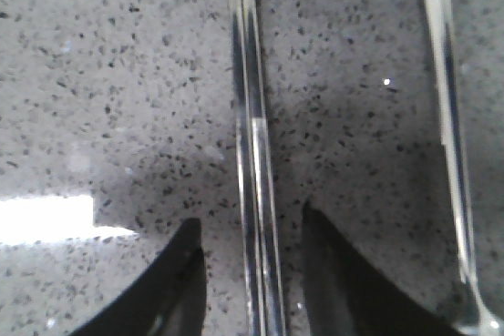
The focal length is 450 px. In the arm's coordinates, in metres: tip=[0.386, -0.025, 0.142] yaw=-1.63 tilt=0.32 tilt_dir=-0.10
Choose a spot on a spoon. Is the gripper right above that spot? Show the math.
Spoon: pixel (477, 321)
Spot straight below the gripper: (255, 218)
Error right in the picture ~ 0.073 m
Error up in the picture ~ -0.036 m
Picture right, in the arm's axes = (cos(yaw), sin(yaw)) = (cos(-1.63), sin(-1.63)) = (-0.059, -0.998)
Picture up, in the arm's axes = (-sin(yaw), cos(yaw)) = (0.998, -0.059)
Move = error right * picture right + error up * picture up = 0.073 * (-0.059, -0.998) + (-0.036) * (0.998, -0.059) = (-0.040, -0.071) m
Target = tip + move = (0.386, -0.025) + (-0.040, -0.071) = (0.346, -0.096) m
Distance to move = sqrt((-0.040)**2 + (-0.071)**2) = 0.081 m
Lined up (within 0.02 m)? 0.081 >= 0.02, so no
